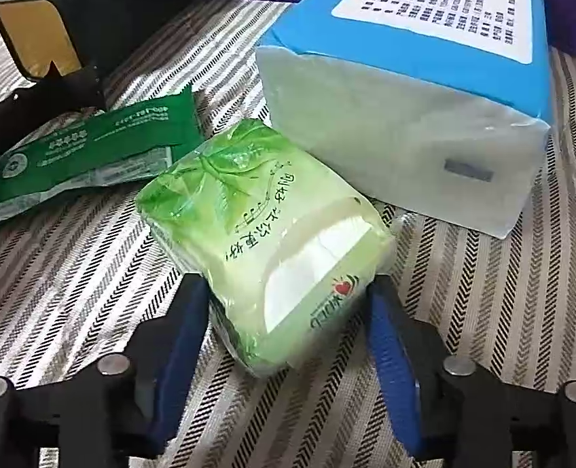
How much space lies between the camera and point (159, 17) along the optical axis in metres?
0.23

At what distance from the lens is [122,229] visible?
15.4 centimetres

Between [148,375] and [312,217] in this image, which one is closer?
[148,375]

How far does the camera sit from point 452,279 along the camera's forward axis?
130 mm

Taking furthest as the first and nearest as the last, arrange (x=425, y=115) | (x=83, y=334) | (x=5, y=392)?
(x=83, y=334) > (x=425, y=115) > (x=5, y=392)

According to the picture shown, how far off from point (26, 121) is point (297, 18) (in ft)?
0.54

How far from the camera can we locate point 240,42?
221mm

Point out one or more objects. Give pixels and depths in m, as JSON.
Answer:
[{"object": "small green tissue pack", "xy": [270, 246], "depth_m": 0.117}, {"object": "big blue tissue pack", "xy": [421, 42], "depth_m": 0.104}, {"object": "flat green packet", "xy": [88, 151], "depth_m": 0.177}]

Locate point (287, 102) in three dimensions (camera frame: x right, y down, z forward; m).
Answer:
(0.000, -0.041, 0.128)

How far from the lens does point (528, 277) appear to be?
12.6 cm

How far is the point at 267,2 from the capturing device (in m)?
0.25

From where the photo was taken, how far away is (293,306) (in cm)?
10.9

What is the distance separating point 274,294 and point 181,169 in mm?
57

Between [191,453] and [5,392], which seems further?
[191,453]

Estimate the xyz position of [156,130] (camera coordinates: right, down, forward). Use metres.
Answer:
(-0.059, -0.045, 0.177)

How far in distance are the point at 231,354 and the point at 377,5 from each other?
0.12m

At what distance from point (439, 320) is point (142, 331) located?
8.7 centimetres

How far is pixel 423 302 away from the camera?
12.8 centimetres
